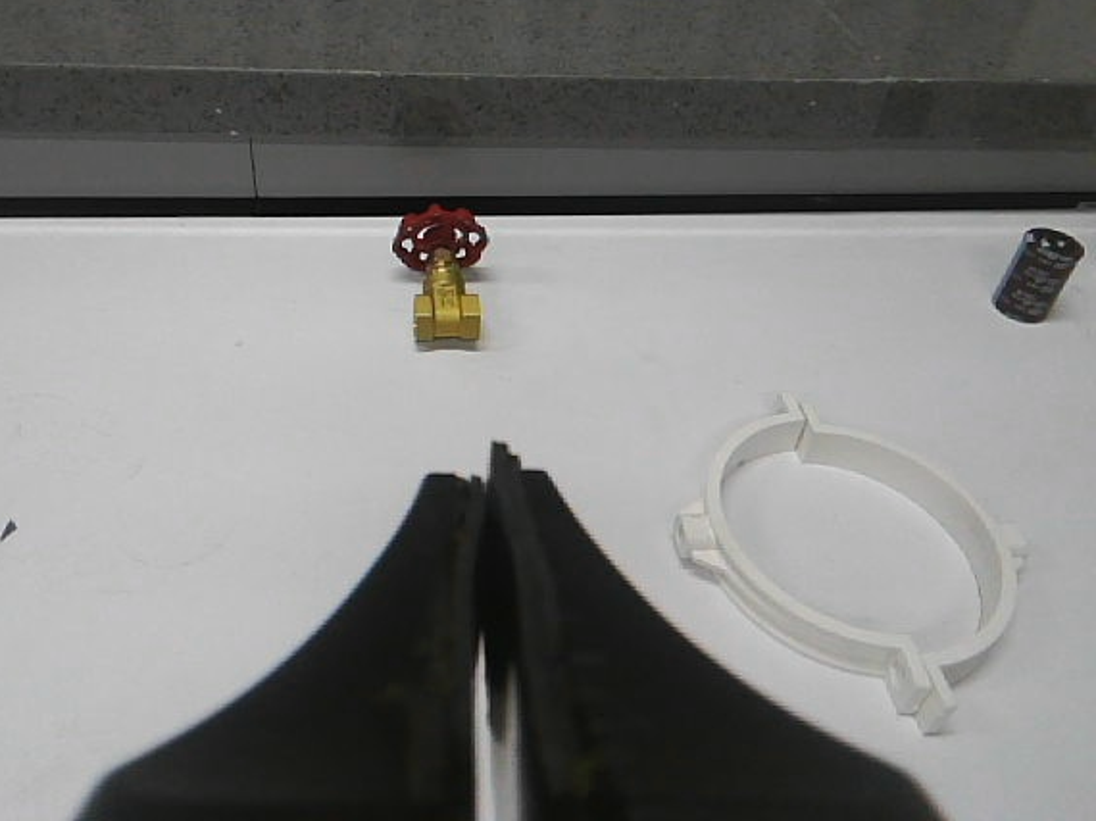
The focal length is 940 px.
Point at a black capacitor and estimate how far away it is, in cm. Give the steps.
Location: (1046, 254)
Edge pixels: (1015, 319), (1059, 232)
Size in pixels = sqrt((1059 - 1015)**2 + (319 - 232)**2) = 97 px
True size ~ 5.3 cm
Distance from the camera = focal length * true size / size in pixels = 940 * 5.3 / 97 = 51.4 cm
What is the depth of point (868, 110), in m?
0.551
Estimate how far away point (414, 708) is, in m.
0.068
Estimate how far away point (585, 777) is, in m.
0.062
